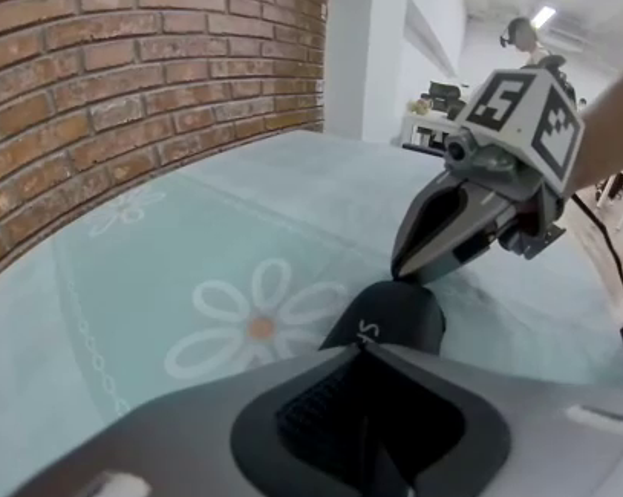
point <152, 311> depth from viewpoint (millimeters) = 201
sensor-to-point <319, 112> distance (millimeters) = 897
d(point <319, 112>, point <407, 184>) (millimeters) = 698
point <551, 259> camera range (millimeters) = 223
point <407, 184> rearward offset from point <386, 228> (millimeters) = 106
far object point <530, 204> vs point <430, 167> = point <430, 167>
point <530, 204> distance from point <386, 228> (millimeters) = 184
